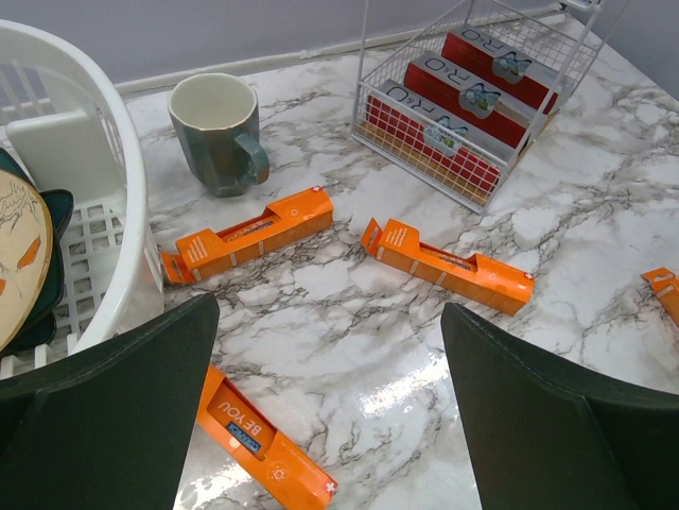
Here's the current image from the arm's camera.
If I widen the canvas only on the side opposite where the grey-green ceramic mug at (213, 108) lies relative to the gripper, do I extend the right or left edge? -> right
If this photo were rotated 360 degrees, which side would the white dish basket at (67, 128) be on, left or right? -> left
